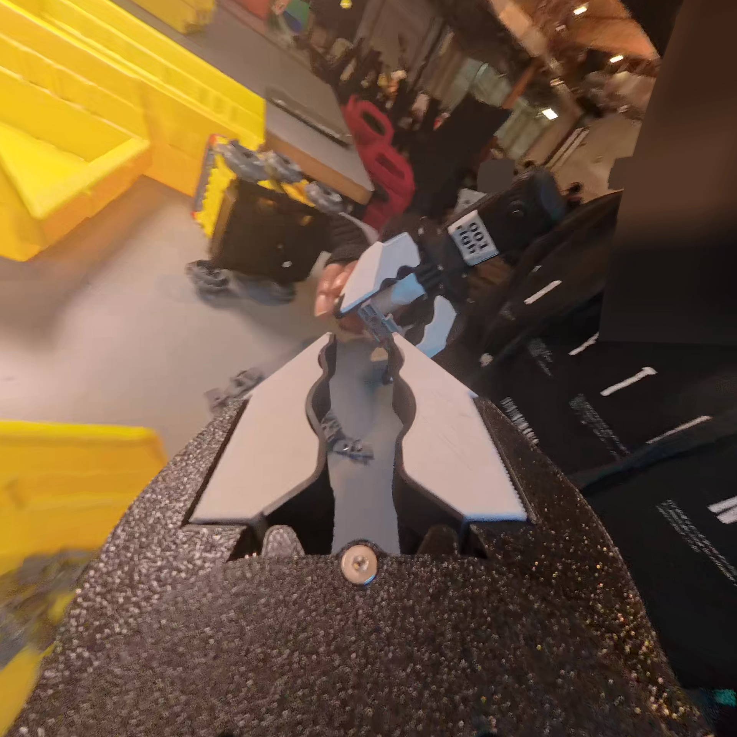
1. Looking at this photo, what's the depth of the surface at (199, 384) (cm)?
24.9 centimetres
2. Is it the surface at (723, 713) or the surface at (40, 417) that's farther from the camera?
the surface at (723, 713)
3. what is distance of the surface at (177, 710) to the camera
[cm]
3.8 centimetres
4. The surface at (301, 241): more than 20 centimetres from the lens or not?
yes
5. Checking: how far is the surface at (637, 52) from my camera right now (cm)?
380.7 centimetres
